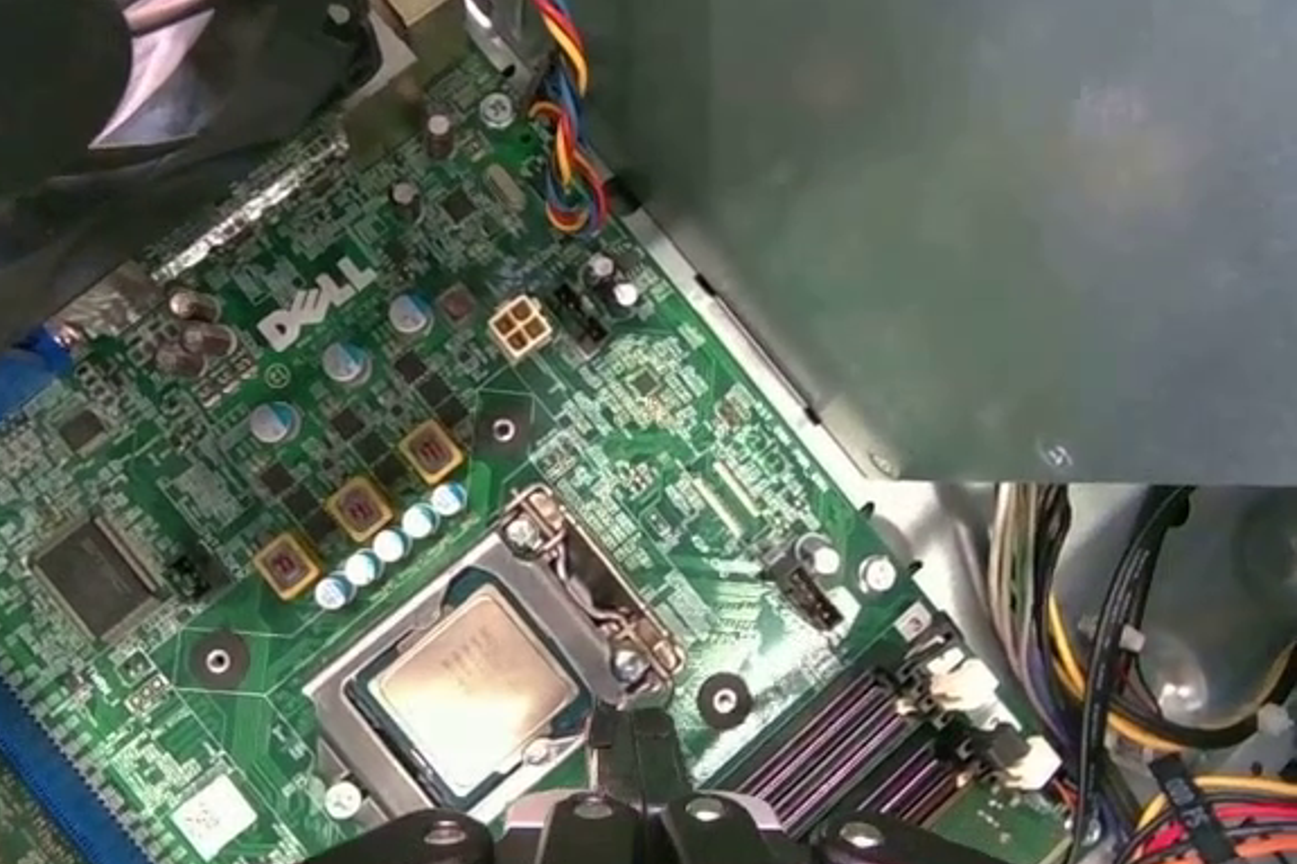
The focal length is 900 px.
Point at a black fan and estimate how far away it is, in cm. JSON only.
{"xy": [46, 111], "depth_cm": 10.0}
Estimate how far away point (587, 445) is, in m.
0.196
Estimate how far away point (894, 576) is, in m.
0.200
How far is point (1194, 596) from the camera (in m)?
0.218
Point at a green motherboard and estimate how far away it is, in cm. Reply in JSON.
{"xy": [131, 544], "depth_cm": 18.3}
